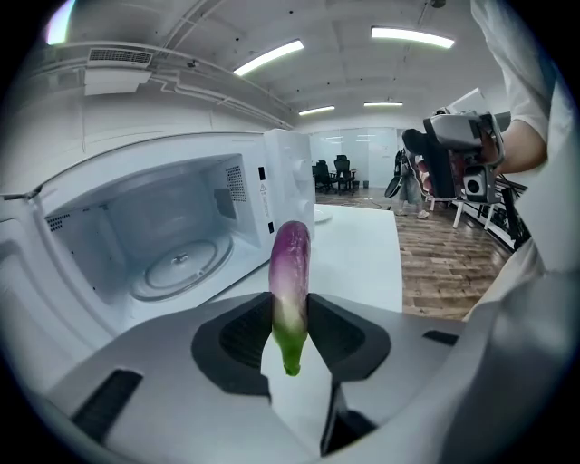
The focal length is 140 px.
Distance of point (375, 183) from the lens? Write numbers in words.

fourteen feet

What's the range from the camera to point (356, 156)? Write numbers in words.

thirteen feet

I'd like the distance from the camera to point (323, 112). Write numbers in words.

thirteen feet

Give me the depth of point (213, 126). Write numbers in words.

eight feet

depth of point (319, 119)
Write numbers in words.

thirteen feet

